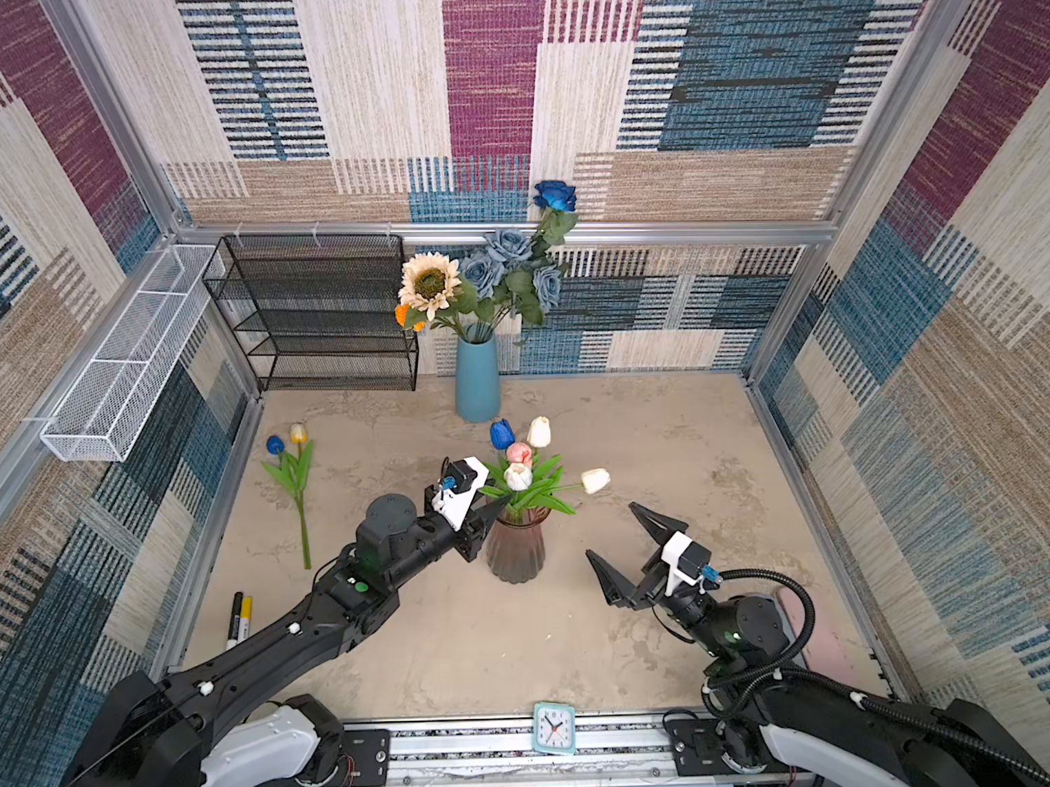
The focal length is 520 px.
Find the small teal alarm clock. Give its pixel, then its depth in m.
(553, 724), 0.756 m
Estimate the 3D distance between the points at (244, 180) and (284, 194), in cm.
6.4
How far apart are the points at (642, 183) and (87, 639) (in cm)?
113.6
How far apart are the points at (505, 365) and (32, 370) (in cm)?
86.9
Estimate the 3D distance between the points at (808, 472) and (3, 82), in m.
1.433
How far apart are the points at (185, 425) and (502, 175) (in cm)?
74.4
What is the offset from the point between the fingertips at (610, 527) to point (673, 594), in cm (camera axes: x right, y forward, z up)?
6.9, -5.1, -7.7
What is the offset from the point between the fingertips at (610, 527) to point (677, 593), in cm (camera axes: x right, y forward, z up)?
7.4, -5.2, -7.5
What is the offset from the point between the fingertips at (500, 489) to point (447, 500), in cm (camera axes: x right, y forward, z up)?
-6.9, -11.5, 0.0
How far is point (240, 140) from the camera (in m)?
0.846
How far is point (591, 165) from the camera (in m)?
0.903
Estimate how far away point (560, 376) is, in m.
1.280
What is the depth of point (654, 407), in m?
1.198
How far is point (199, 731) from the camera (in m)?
0.413
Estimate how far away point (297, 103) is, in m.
0.804
